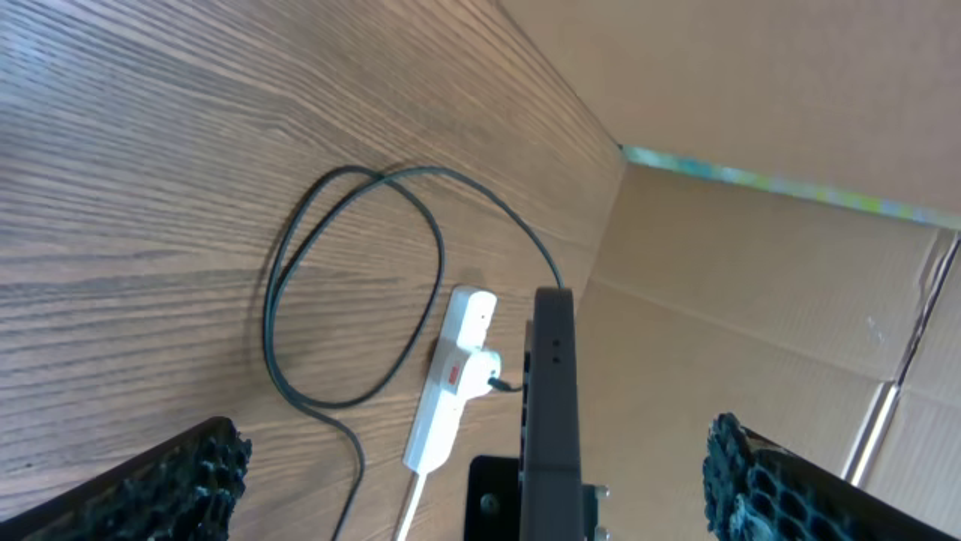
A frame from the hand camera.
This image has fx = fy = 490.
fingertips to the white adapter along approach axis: 31.9 cm.
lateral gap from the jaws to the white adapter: 1.6 cm to the left.
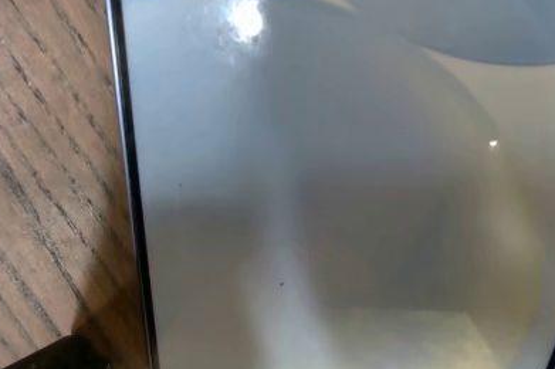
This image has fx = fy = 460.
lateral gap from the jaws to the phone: 1.3 cm to the right.
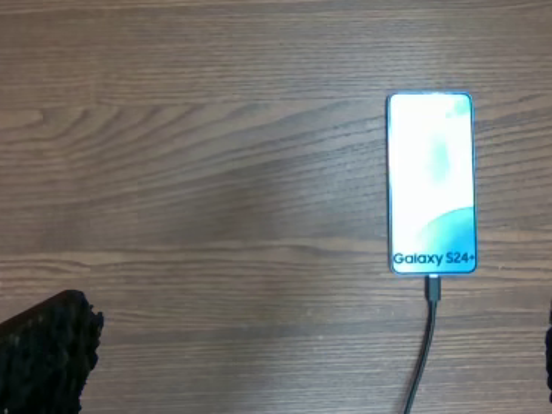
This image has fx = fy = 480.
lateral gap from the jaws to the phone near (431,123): 8.9 cm to the right.
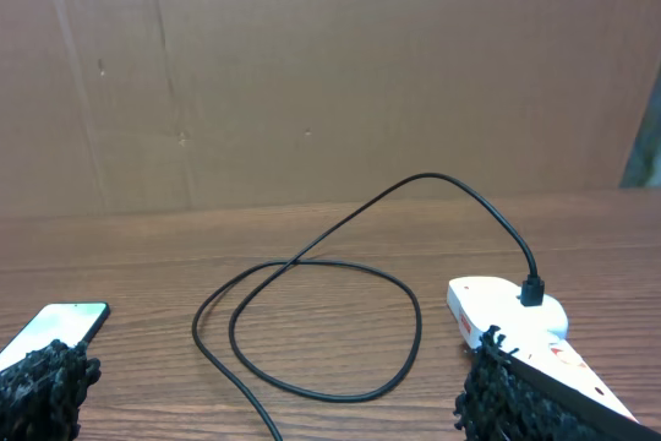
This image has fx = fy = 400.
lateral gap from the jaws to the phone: 22.0 cm to the left.
